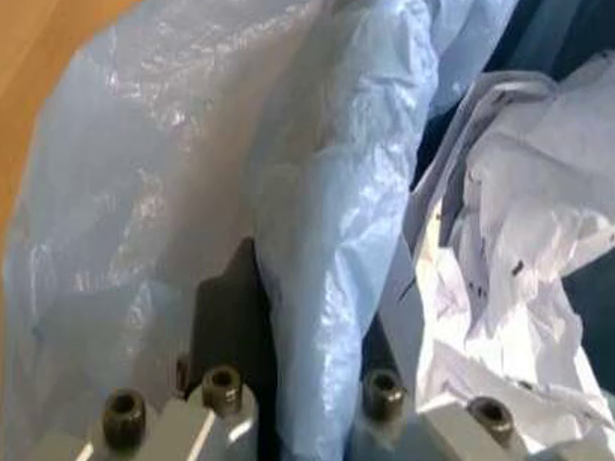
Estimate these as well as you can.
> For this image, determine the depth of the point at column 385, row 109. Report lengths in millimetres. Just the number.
108
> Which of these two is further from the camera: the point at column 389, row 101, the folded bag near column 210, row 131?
folded bag near column 210, row 131
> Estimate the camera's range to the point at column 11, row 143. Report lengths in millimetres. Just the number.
443
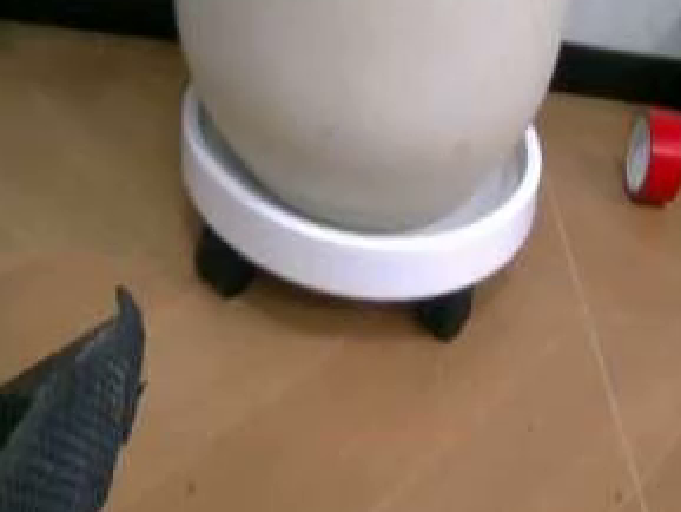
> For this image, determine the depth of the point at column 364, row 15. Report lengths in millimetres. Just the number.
601
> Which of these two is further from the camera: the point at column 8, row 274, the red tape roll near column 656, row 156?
red tape roll near column 656, row 156
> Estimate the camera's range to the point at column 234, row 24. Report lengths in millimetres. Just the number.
654
